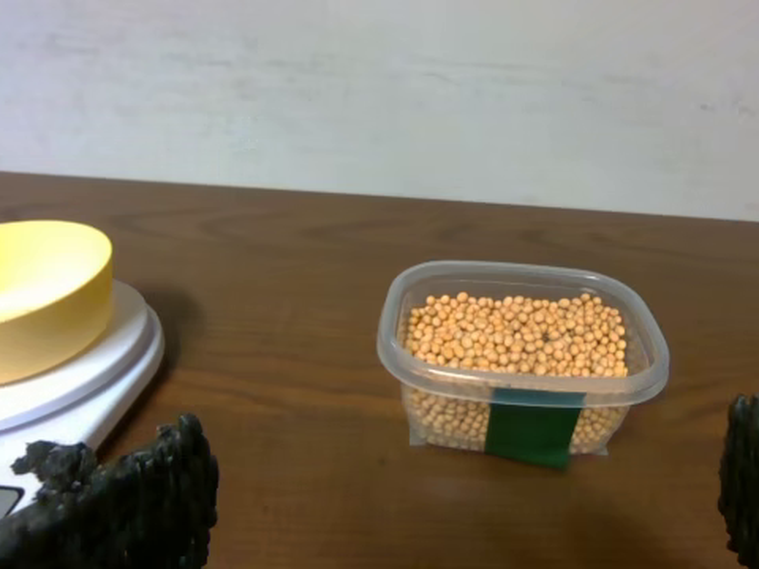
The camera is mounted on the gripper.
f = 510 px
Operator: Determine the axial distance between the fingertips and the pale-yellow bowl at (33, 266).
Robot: around 22.9 centimetres
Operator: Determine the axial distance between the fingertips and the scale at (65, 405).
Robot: around 14.8 centimetres
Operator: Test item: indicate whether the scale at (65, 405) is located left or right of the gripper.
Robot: left
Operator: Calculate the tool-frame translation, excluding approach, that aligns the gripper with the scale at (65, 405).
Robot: 21.1 centimetres left, then 10.3 centimetres down
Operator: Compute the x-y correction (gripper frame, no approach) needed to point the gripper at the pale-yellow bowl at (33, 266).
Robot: 27.5 centimetres left, then 5.7 centimetres down
